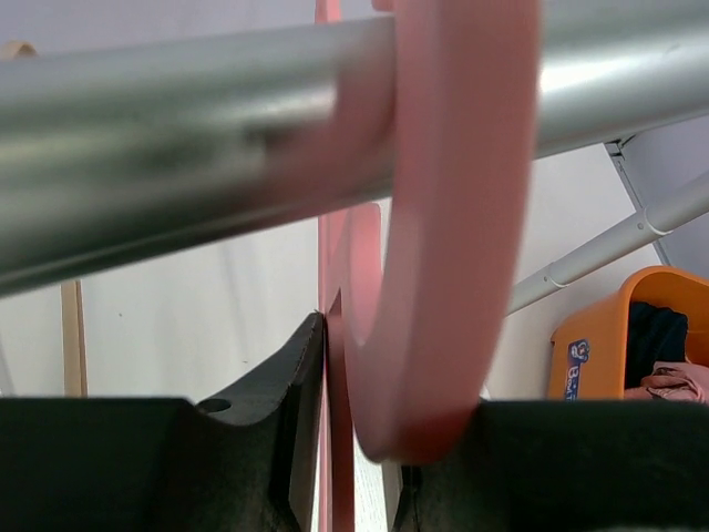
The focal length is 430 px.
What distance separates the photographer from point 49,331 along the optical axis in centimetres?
50.0

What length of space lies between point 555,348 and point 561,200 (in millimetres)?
279

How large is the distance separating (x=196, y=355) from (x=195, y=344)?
14mm

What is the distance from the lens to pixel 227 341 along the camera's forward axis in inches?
21.15

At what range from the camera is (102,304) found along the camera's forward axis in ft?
1.715

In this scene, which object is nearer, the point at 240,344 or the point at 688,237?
the point at 240,344

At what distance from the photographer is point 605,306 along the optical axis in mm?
518

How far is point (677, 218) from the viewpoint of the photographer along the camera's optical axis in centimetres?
25.6

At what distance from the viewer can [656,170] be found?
807 mm

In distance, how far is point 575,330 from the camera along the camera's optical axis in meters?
0.565

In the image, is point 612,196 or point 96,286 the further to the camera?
point 612,196

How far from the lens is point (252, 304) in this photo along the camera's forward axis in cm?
56.1

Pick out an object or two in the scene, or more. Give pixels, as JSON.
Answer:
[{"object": "pink hanger", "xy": [455, 222]}]

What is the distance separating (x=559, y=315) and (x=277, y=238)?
0.434 m

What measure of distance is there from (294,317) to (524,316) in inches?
13.26

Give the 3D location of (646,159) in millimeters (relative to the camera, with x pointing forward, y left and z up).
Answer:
(823, -559, 214)

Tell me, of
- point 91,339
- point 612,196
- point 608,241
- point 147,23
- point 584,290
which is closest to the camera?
point 608,241

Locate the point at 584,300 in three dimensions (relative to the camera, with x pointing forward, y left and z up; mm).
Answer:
(667, -355, -48)
